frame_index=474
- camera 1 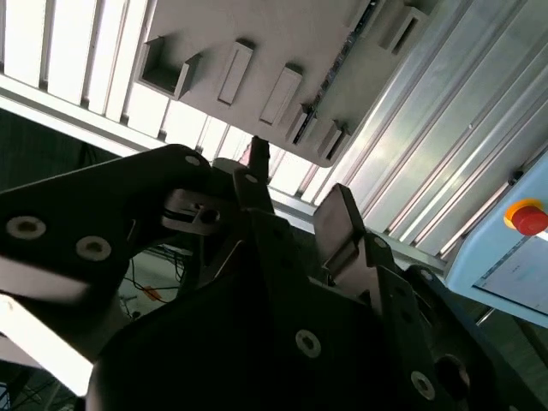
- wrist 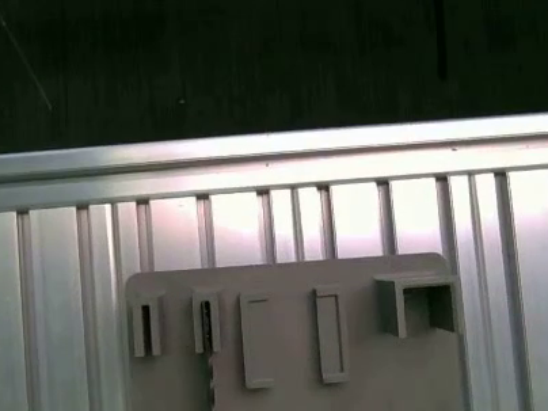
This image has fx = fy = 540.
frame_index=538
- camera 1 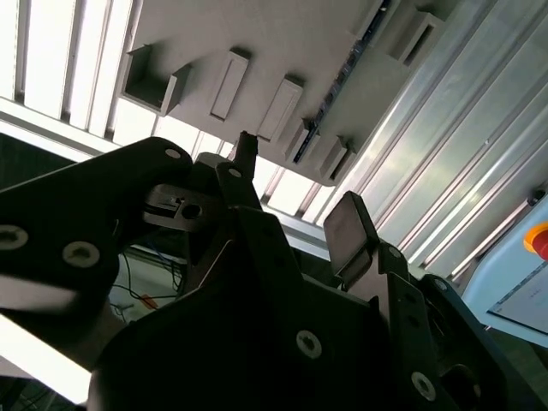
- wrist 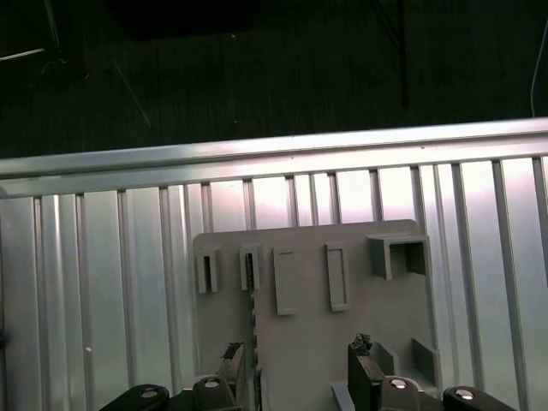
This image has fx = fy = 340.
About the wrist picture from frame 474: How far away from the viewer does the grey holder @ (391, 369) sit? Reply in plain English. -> Close to 343 mm.
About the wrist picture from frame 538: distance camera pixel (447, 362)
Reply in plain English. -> 313 mm, roughly.
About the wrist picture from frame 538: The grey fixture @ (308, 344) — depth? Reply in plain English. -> About 306 mm.
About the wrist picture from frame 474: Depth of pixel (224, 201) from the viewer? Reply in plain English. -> Depth: 354 mm.
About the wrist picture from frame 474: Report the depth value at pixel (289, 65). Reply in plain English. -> Looks like 1199 mm.
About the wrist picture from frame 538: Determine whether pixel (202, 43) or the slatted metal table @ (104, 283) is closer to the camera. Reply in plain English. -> That would be the slatted metal table @ (104, 283).
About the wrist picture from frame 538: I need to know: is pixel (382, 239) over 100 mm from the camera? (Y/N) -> Y
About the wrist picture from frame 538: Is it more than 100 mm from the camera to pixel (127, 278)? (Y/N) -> Y
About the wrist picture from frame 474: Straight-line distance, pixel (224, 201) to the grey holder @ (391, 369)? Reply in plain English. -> I'd say 152 mm.
